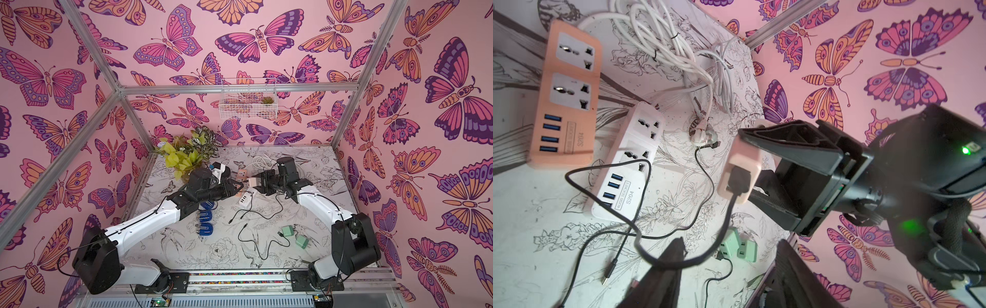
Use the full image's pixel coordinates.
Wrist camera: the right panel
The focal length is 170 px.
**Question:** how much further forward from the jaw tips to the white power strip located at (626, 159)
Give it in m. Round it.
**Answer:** approx. 0.14 m

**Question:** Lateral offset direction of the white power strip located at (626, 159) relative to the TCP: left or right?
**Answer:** left

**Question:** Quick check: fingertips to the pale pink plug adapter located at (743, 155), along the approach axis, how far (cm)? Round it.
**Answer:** approx. 5 cm

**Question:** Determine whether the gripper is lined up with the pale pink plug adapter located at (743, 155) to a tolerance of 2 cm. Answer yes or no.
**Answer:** no

